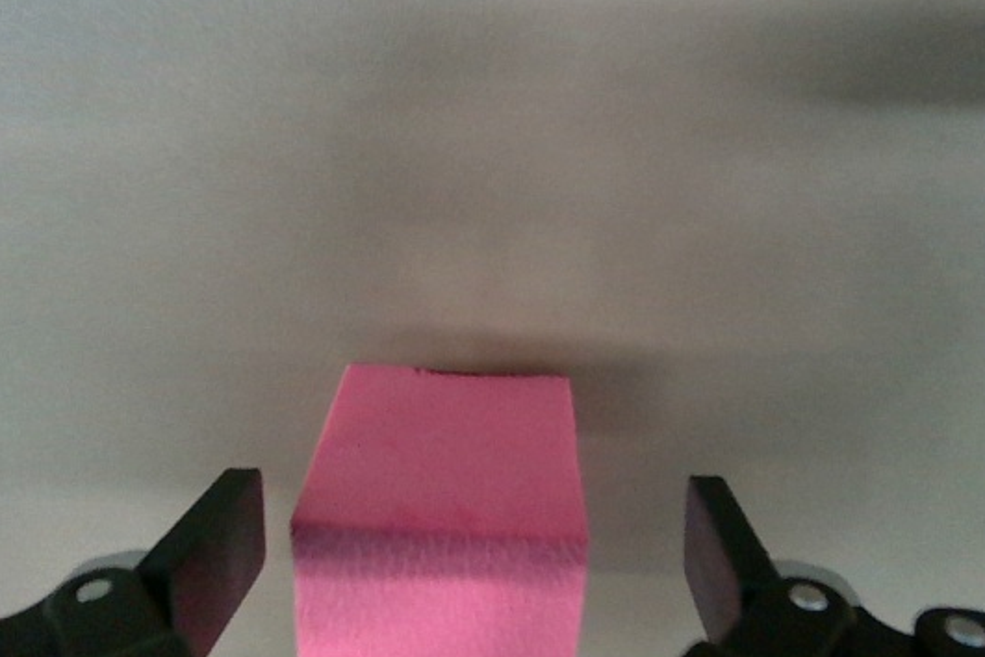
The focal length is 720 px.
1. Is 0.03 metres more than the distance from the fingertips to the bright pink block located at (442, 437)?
Yes.
